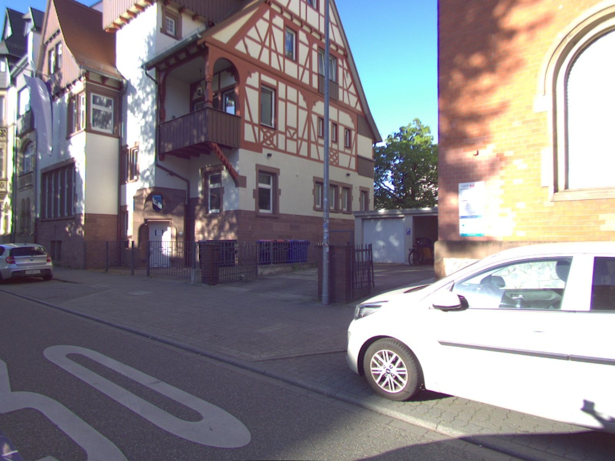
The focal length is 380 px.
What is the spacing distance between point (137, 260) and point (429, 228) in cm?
1417

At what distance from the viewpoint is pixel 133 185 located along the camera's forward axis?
17.7 m

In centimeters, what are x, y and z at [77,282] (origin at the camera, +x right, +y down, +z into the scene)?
(-848, 185, 1365)

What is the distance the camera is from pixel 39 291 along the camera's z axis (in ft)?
37.8

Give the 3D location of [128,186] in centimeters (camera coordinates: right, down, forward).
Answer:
(-862, -205, 1794)

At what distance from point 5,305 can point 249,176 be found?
9.66 meters

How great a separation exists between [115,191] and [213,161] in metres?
5.59

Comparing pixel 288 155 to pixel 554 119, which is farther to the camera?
pixel 288 155

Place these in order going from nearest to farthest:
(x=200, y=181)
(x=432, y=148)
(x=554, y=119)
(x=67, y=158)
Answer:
1. (x=554, y=119)
2. (x=200, y=181)
3. (x=67, y=158)
4. (x=432, y=148)

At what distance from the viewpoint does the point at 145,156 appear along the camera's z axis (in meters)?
17.2

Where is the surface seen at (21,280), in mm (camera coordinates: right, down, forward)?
(-10353, 1769, 13265)

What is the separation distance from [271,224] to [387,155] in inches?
864

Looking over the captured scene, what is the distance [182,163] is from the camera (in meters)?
17.7

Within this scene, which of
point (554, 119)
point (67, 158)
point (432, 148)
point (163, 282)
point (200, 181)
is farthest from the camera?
point (432, 148)

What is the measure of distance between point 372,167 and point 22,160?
2257 centimetres

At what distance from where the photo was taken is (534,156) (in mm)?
6315

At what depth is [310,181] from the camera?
64.5 feet

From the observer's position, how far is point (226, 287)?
11.4m

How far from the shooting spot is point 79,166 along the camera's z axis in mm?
17625

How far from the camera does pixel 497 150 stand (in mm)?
6614

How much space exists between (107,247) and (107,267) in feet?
9.31

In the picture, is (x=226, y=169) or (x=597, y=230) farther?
(x=226, y=169)

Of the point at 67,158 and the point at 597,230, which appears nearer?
the point at 597,230
